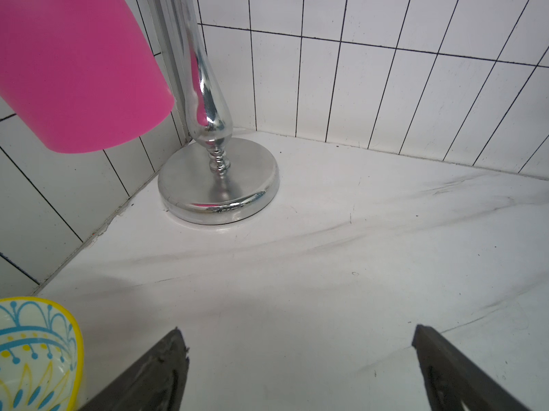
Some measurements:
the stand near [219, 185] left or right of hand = left
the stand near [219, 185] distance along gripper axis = 19 cm
